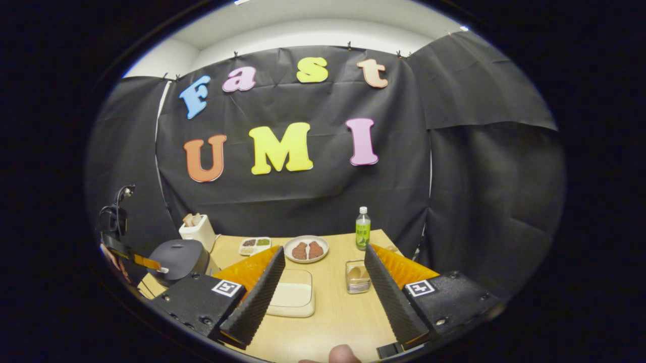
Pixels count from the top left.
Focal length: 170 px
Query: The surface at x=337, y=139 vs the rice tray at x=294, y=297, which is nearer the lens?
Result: Should be the rice tray at x=294, y=297.
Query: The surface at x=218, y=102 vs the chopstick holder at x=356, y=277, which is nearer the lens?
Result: Should be the chopstick holder at x=356, y=277.
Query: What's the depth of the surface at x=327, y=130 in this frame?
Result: Somewhere near 89.3 centimetres.
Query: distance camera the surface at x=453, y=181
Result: I'd say 72.4 centimetres.
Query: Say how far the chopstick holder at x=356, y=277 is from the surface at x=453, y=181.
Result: 81.8 centimetres
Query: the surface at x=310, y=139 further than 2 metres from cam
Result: no
